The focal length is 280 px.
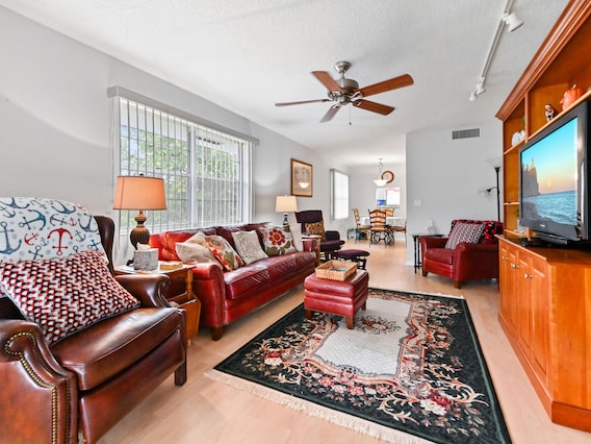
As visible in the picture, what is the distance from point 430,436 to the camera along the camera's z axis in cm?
133

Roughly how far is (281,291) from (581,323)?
8.25ft

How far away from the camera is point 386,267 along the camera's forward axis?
16.8 ft

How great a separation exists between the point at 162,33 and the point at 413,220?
15.7ft

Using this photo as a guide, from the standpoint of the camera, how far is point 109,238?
7.20ft

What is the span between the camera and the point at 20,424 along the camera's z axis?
118 centimetres

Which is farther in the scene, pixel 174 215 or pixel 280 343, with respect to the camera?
pixel 174 215

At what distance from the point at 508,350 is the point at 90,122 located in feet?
12.9

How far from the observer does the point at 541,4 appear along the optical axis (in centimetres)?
193

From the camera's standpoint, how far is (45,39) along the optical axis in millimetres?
2335

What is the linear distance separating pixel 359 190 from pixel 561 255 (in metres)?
8.19

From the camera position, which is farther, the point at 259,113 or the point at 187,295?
the point at 259,113

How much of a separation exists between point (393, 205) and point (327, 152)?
10.9ft

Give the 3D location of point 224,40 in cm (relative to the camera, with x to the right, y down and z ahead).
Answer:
(-60, -155, 245)

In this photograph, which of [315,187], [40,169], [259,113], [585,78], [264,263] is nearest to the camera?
[585,78]

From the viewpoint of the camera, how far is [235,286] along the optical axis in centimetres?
255

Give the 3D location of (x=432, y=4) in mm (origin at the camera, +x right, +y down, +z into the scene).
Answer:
(977, -1542, 1957)

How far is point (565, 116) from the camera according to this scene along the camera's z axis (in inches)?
61.7

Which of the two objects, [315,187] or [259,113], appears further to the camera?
[315,187]

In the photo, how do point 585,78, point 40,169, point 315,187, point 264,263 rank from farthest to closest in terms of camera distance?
point 315,187
point 264,263
point 40,169
point 585,78

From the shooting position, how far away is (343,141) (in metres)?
6.03

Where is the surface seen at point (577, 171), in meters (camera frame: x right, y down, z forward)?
(1.51, -0.27, 1.43)

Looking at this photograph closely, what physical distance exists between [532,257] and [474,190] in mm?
3729
